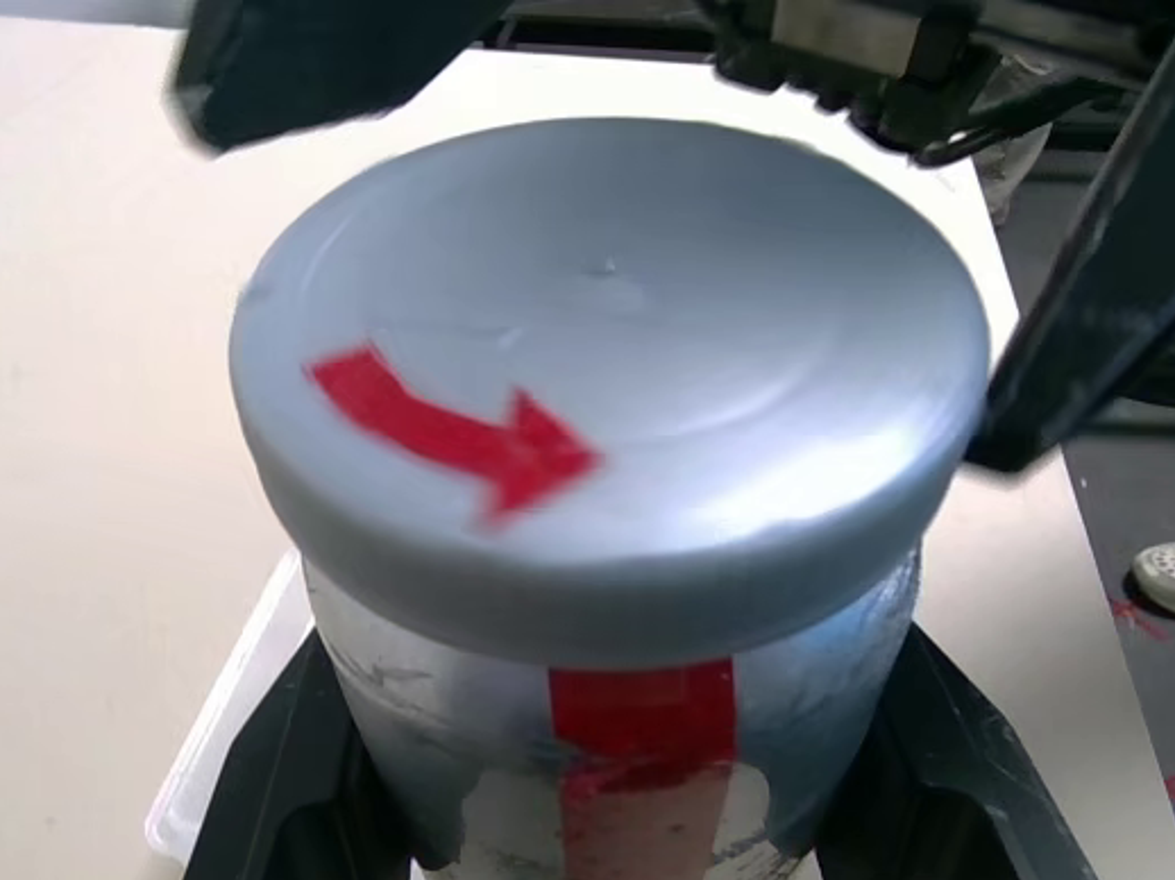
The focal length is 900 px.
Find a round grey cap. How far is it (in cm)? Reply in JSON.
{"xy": [606, 395], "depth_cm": 6.7}
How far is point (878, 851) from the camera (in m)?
0.094
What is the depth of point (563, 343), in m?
0.071
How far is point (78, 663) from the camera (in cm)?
27.7
